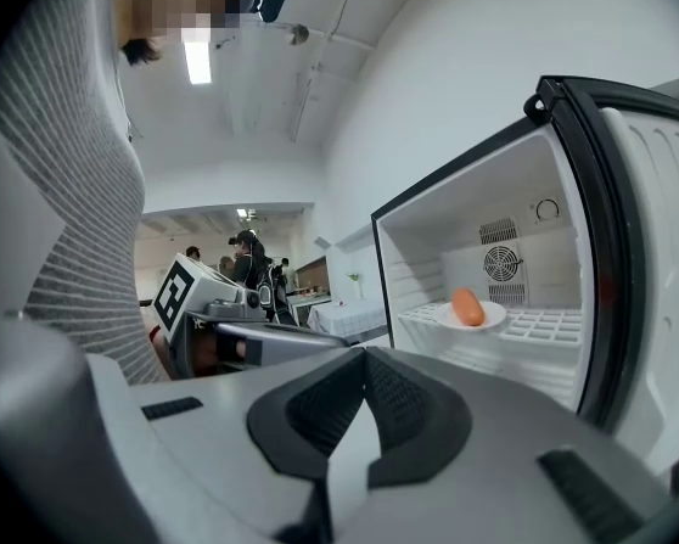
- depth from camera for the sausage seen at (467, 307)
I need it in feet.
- 0.8ft.
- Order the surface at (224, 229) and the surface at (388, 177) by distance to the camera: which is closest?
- The surface at (388, 177), I think.
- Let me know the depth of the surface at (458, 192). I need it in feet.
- It's roughly 0.8ft from the lens.
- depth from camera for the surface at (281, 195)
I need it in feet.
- 7.3ft from the camera.
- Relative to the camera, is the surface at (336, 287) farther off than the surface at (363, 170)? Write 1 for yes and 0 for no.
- 1
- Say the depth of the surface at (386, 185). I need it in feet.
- Somewhere near 4.1ft.
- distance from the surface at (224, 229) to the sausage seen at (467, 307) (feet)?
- That's roughly 16.3ft.
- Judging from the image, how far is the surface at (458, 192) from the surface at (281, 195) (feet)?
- approx 7.7ft
